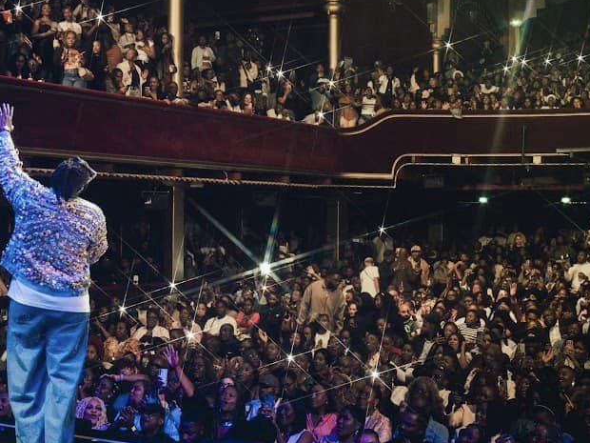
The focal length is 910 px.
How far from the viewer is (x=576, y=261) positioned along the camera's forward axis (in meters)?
13.4

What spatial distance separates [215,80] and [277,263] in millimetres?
4035

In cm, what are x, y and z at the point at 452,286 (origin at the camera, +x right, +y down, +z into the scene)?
(198, 81, 1152)

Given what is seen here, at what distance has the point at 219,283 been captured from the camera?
1381 cm

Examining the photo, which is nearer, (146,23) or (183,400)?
(183,400)

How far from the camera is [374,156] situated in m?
15.6

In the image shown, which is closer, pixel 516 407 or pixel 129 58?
pixel 516 407

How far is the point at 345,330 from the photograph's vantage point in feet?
30.3

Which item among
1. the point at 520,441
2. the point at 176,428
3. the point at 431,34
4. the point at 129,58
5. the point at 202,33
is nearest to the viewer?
the point at 520,441

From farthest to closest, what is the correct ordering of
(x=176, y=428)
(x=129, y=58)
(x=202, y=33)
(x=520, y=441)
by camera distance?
(x=202, y=33)
(x=129, y=58)
(x=176, y=428)
(x=520, y=441)

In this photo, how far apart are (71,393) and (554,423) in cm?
328

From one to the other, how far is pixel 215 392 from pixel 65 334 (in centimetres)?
320

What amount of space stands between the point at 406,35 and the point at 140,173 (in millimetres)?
10867

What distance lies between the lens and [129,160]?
35.4 feet

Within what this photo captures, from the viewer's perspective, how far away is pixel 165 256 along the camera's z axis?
13.3 meters

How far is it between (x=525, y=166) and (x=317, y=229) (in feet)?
13.2

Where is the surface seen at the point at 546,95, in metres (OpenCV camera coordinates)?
(4.50, -2.25, 16.20)

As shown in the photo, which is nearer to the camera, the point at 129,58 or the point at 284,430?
the point at 284,430

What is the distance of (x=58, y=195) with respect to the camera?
143 inches

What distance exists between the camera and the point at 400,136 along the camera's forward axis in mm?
15560

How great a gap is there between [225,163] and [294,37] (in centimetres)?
676

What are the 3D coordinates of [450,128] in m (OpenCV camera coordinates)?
(2.65, -1.59, 15.47)

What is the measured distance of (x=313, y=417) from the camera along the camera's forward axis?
6.32 m
